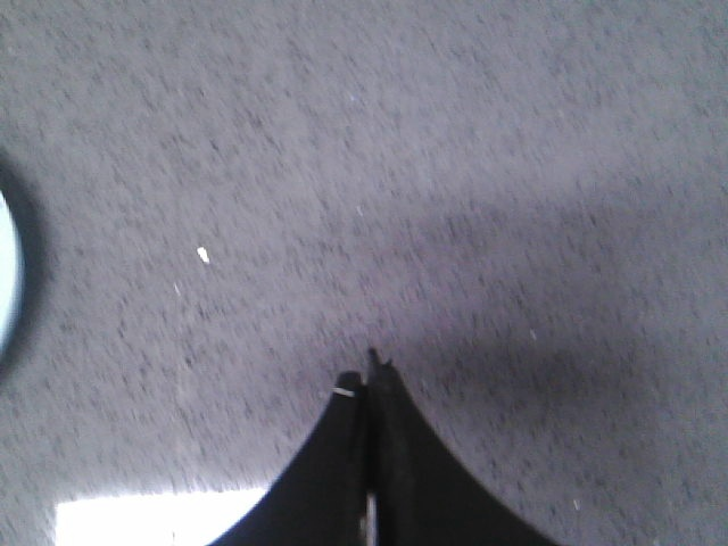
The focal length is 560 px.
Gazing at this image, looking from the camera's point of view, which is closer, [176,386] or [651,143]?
[176,386]

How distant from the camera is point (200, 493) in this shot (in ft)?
0.864

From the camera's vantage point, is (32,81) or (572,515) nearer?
(572,515)

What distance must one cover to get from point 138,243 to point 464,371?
178mm

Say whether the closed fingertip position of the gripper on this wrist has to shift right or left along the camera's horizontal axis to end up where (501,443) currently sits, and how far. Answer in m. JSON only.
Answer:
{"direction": "right", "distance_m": 0.064}

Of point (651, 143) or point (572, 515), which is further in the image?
point (651, 143)

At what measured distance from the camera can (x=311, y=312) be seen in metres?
0.282

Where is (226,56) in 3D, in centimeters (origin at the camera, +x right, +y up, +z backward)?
(-7.5, 11.4, -31.7)

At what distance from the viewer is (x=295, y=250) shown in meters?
0.290

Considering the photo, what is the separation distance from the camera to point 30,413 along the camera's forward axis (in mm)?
272

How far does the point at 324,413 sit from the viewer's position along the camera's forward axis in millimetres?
92

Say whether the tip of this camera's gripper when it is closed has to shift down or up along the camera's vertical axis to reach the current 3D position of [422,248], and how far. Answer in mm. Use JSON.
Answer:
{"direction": "up", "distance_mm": 38}

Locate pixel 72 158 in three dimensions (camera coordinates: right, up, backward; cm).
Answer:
(-15.4, 5.4, -30.2)

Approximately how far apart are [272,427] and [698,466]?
0.663 feet

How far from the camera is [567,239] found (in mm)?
291

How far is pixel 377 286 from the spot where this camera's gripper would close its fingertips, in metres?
0.170

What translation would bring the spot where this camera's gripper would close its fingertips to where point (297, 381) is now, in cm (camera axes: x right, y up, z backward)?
(-3.4, -2.8, -15.8)

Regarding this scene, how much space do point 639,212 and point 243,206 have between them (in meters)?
0.207

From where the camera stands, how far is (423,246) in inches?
11.42

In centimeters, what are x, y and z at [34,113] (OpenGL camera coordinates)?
(-17.8, 8.0, -30.9)

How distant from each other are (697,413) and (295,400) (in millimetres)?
194

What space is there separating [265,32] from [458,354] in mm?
208

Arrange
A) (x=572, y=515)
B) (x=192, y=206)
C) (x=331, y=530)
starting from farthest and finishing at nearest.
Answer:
1. (x=192, y=206)
2. (x=572, y=515)
3. (x=331, y=530)

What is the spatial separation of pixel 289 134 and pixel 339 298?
9.5 centimetres

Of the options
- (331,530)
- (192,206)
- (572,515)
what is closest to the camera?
(331,530)

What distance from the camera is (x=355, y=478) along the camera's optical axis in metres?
0.077

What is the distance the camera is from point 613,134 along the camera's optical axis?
0.304 metres
